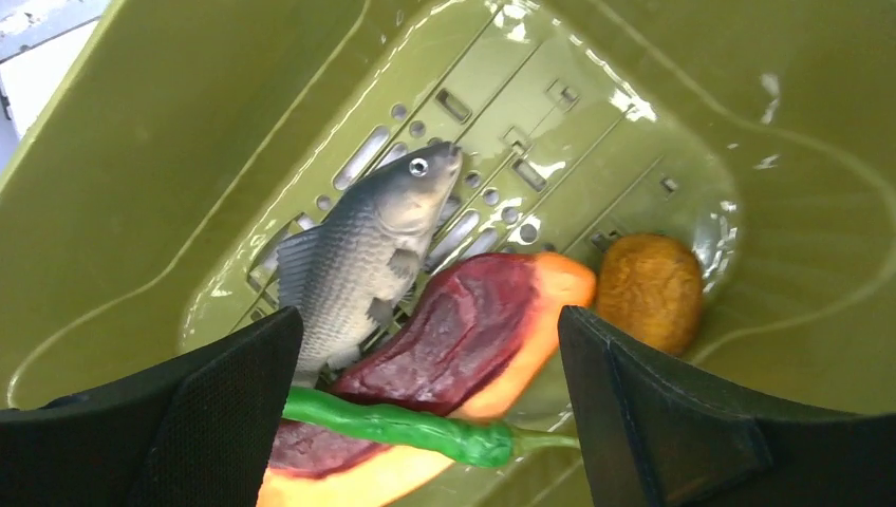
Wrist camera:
Question: How far to the side of the end effector does the dark green vegetable lie? Answer in inches.
Answer: right by 0.9

Question: Which direction and how far sideways to align the fingertips with the fish? Answer in inches.
Answer: left by 1.9

Question: How far must you still advance to be level with the fish? Answer in inches.
Answer: 3.2

